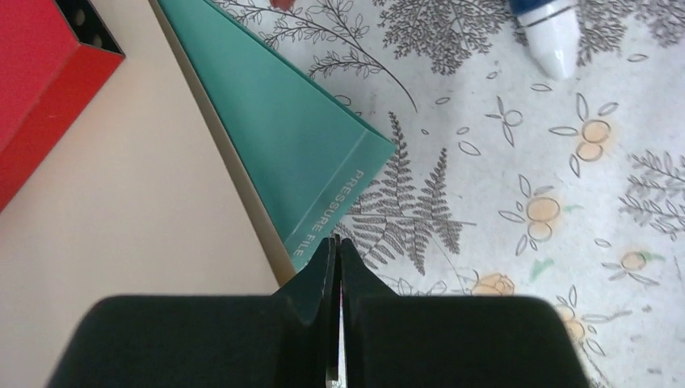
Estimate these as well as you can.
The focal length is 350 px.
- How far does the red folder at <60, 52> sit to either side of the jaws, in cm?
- Should be 11.6 cm left.
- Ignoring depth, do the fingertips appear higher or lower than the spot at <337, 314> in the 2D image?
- The fingertips are higher in the 2D image.
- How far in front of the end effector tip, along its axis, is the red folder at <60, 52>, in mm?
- That'd be 57 mm.
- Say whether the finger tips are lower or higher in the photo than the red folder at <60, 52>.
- The finger tips are lower in the photo.
